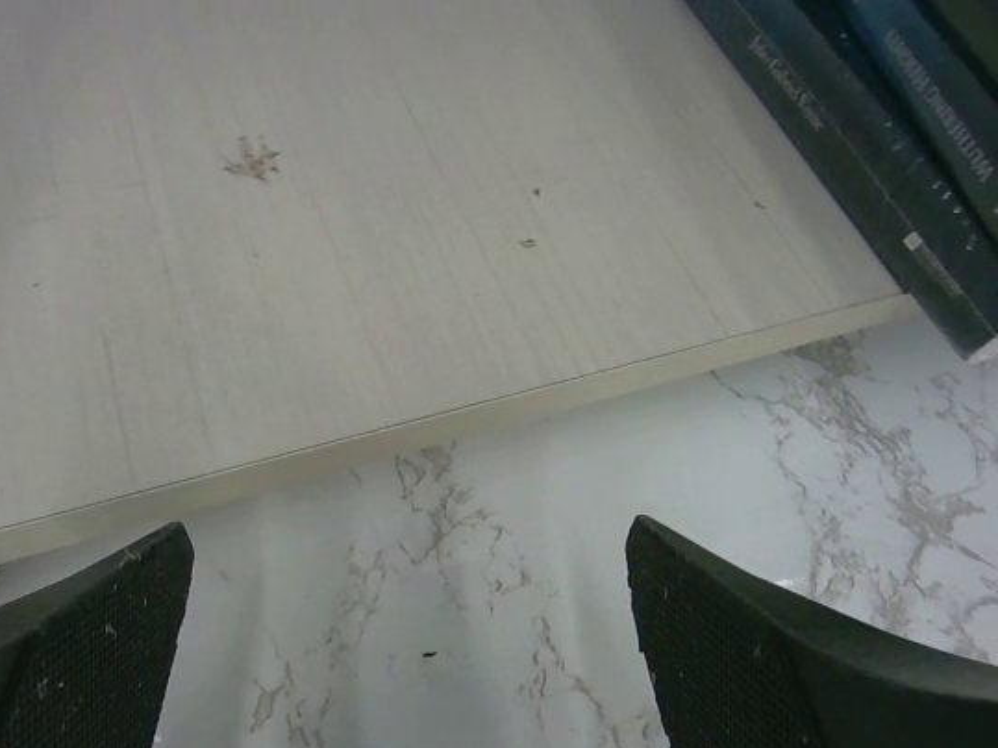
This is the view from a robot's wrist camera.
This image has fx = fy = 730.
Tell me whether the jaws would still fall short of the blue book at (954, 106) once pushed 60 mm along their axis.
Yes.
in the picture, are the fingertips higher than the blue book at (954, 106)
No.
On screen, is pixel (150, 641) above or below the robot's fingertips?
Below.
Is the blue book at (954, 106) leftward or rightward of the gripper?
right
